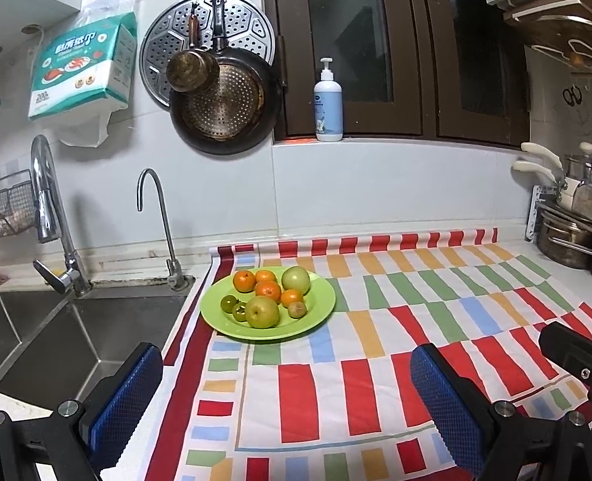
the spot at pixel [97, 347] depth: 24 in
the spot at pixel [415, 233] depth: 26 in
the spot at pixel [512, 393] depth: 10 in
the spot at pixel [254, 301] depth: 16 in
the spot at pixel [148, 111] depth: 22 in
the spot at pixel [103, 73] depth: 16 in
